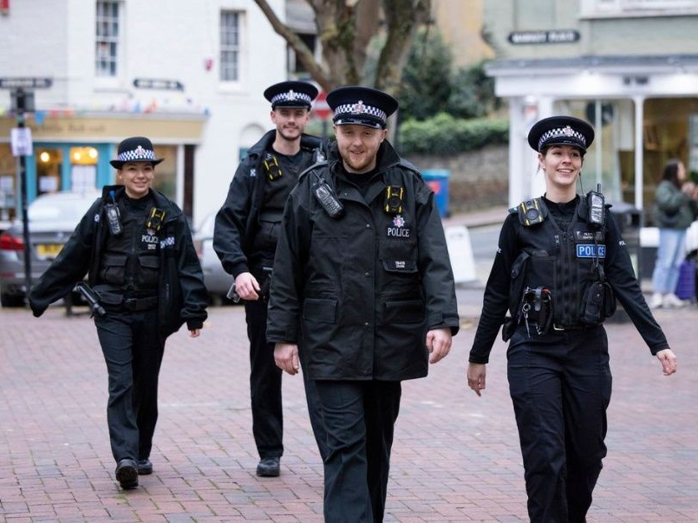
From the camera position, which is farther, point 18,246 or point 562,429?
point 18,246

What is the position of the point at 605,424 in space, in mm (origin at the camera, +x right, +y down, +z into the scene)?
(1110, 707, 6031)

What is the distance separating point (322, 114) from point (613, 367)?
16565 mm

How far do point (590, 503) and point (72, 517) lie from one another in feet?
8.56

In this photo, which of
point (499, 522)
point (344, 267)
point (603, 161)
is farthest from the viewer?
point (603, 161)

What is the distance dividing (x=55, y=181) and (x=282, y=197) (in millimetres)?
25944

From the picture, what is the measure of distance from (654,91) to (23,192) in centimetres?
1006

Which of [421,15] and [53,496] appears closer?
[53,496]

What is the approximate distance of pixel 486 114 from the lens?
148 feet

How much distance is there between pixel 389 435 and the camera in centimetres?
607

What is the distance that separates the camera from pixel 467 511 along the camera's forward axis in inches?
284

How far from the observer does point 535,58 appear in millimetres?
23326

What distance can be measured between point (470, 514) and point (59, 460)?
2.73 m

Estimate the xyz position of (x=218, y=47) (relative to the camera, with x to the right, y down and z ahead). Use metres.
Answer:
(-3.23, -5.34, 34.66)

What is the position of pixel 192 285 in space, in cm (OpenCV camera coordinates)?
(-88, 14, 790)

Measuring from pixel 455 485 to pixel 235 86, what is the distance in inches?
1106

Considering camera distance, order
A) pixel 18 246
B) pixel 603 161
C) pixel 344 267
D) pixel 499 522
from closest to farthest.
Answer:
pixel 344 267, pixel 499 522, pixel 18 246, pixel 603 161

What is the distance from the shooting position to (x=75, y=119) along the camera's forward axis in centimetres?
3247

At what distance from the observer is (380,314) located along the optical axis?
230 inches

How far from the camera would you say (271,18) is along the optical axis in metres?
18.9

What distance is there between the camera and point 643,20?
23.0 metres

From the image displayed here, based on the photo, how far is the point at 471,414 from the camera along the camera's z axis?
10.4 meters

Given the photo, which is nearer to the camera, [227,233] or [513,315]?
[513,315]
